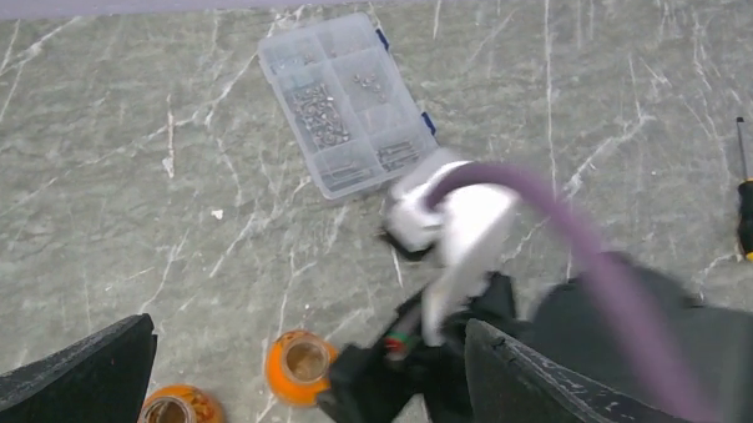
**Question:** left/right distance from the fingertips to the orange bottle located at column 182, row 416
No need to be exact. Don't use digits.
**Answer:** left by four inches

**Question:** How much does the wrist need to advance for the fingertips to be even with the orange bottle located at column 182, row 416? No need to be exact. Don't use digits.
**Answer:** four inches

